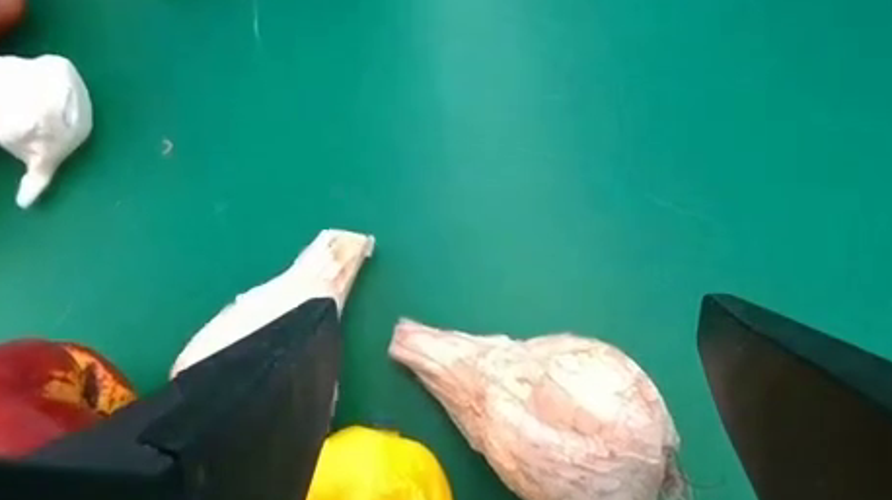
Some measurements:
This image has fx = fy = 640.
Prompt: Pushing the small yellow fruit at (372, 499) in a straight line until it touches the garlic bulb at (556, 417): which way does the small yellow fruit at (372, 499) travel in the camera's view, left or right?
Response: Right.

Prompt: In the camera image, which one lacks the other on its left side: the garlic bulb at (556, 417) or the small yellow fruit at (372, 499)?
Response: The small yellow fruit.

